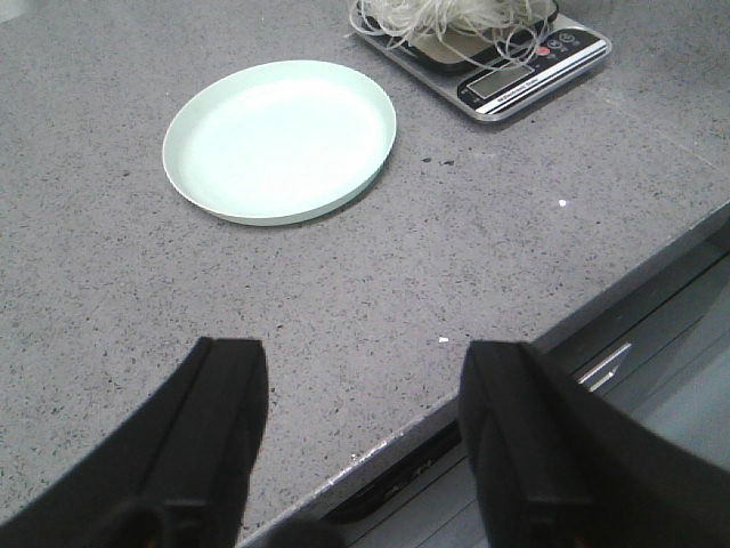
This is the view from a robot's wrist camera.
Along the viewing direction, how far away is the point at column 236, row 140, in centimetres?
46.0cm, roughly.
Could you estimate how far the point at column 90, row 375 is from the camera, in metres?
About 0.344m from the camera.
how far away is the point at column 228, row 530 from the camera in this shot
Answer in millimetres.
Roughly 85mm.
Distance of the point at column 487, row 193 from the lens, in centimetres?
Looks like 40.5cm.
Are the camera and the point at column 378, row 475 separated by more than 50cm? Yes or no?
no
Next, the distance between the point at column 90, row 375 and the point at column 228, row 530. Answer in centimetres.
It comes to 29.9cm.
